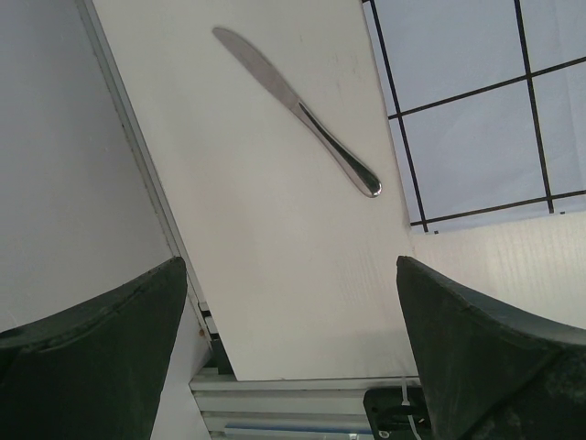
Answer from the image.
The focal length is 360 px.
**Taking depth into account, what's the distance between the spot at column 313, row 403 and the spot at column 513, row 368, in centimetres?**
34 cm.

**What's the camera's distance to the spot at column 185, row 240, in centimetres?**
37 cm.

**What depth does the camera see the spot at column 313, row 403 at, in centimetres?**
37 cm.

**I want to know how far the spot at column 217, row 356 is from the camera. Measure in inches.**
17 in.

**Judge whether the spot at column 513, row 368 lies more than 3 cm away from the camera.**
Yes.

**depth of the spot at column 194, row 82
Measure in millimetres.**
313 mm.

